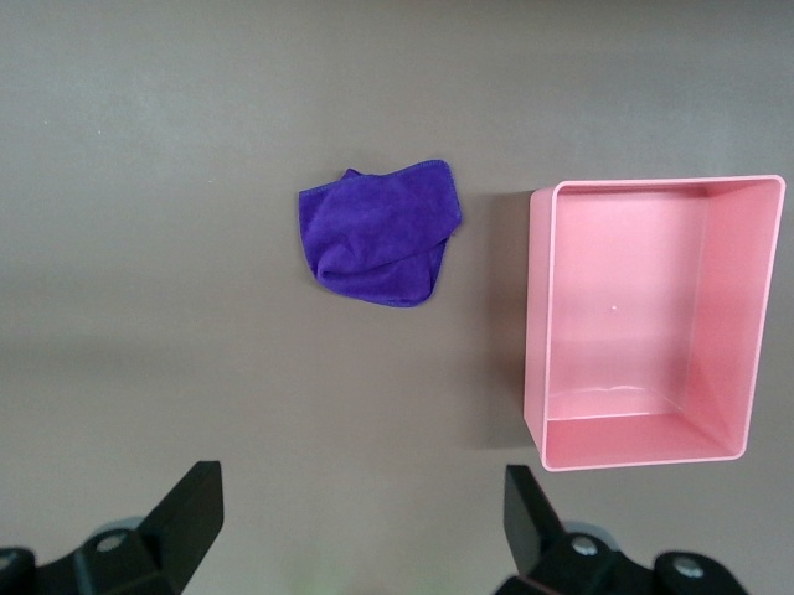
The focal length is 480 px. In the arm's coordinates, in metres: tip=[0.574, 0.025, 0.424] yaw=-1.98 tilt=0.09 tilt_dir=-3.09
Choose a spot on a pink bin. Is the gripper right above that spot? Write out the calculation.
Pink bin: at (536, 322)
Spot straight below the gripper: (372, 281)
Gap right in the picture ≈ 0.189 m
Gap up in the picture ≈ -0.048 m
Picture right, in the arm's axes = (cos(yaw), sin(yaw)) = (cos(-1.98), sin(-1.98)) = (-0.398, -0.917)
Picture up, in the arm's axes = (-sin(yaw), cos(yaw)) = (0.917, -0.398)
Move = gap right × picture right + gap up × picture up = 0.189 × (-0.398, -0.917) + (-0.048) × (0.917, -0.398) = (-0.119, -0.154) m
New position = tip + move = (0.574, 0.025) + (-0.119, -0.154) = (0.455, -0.129) m
Distance to move = √((-0.119)² + (-0.154)²) = 0.195 m
Lined up (within 0.02 m)? 0.195 ≥ 0.02, so no
